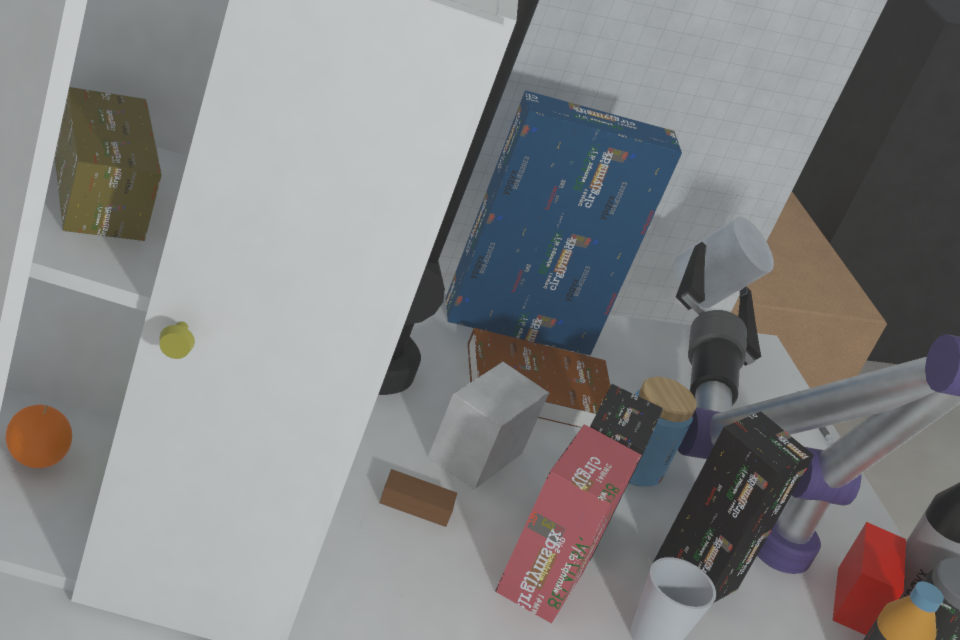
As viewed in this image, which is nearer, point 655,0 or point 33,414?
point 33,414

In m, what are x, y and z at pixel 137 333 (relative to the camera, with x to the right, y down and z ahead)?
(-0.334, 0.013, 1.585)

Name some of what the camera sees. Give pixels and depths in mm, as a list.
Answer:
- box (106,165): 1292 mm
- cup (672,600): 1590 mm

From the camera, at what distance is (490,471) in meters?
1.773

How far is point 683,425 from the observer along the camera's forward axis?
181.9 centimetres

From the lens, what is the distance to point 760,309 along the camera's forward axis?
3163 mm

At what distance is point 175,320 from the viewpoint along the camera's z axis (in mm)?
1275

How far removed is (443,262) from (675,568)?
2.279ft

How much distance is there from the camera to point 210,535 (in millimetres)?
1393

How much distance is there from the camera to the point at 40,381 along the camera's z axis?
5.322 ft

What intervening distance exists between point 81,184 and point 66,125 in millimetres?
88

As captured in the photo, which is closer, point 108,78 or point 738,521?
point 108,78

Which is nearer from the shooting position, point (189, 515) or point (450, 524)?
point (189, 515)

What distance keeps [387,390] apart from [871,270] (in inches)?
84.99

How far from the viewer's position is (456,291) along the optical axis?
2.003 meters

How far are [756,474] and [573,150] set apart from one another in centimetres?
46.4

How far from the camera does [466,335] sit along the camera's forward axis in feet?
6.569

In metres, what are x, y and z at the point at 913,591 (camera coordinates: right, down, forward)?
(0.435, 0.273, 1.632)
